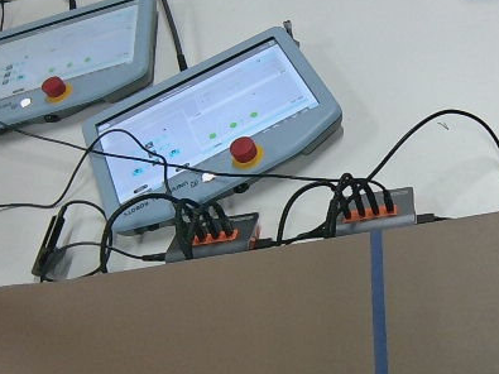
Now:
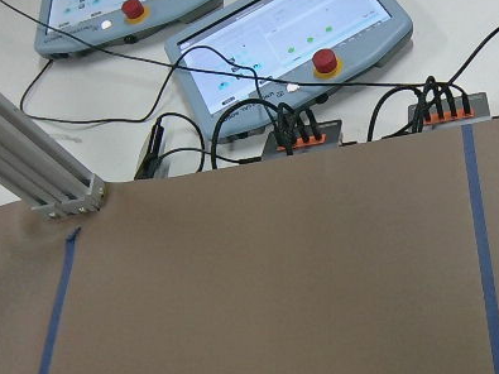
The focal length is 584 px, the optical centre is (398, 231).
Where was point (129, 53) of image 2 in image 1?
[44, 134]
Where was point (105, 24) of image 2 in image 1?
[25, 102]
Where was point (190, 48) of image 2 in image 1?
[107, 131]
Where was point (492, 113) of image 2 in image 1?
[416, 210]
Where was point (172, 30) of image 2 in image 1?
[94, 110]
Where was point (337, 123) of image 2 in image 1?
[254, 216]
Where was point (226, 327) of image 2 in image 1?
out of view
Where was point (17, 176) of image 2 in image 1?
out of view
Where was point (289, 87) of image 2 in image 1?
[205, 177]
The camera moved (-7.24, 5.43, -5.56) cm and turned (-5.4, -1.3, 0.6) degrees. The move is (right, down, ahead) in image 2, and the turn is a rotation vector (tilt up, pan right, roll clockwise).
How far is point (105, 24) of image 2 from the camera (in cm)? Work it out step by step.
Same point in image 1: (25, 102)
Lens distortion: small
Without the rotation = (25, 102) rotated by (5.4, 1.3, -0.6) degrees = (33, 49)
Disparity in x = 33 − 105 = -72 px
Pixels from centre = 33 − 398 = -365 px
Depth = (focal length × move right − pixels from centre × move ahead) ÷ disparity = (584 × (-7.24) − (-365) × (-5.56)) ÷ (-72) = (-4228.16 − 2029.4) ÷ (-72) = -6257.56 ÷ (-72) = 86.9 cm
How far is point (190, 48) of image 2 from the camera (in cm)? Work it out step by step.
Same point in image 1: (107, 131)
Lens distortion: small
Without the rotation = (107, 131) rotated by (5.4, 1.3, -0.6) degrees = (116, 78)
Disparity in x = 116 − 190 = -74 px
Pixels from centre = 116 − 398 = -282 px
Depth = (focal length × move right − pixels from centre × move ahead) ÷ disparity = (584 × (-7.24) − (-282) × (-5.56)) ÷ (-74) = (-4228.16 − 1567.92) ÷ (-74) = -5796.08 ÷ (-74) = 78.3 cm
